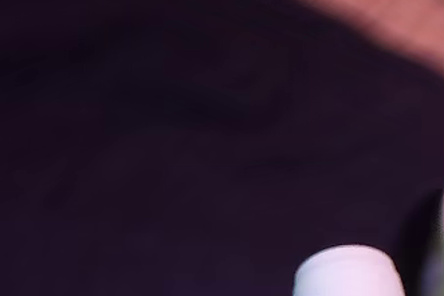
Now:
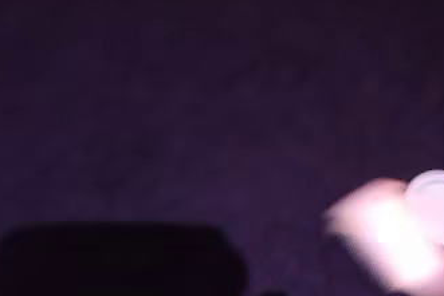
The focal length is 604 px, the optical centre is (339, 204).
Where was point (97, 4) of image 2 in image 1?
out of view
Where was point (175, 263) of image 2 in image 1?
out of view
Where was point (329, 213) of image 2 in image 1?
out of view
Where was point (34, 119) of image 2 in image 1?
out of view
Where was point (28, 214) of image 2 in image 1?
out of view
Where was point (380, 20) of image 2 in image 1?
[224, 238]
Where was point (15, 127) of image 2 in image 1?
out of view
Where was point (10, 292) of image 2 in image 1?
out of view
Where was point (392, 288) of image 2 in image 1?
out of view
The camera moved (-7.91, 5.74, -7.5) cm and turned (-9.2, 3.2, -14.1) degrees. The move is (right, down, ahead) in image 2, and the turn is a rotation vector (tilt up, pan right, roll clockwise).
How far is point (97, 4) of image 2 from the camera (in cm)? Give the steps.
In image 1: out of view, so can't triangulate
Depth ≈ 27.7 cm
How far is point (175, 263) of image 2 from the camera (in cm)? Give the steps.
In image 1: out of view, so can't triangulate
Depth ≈ 24.6 cm
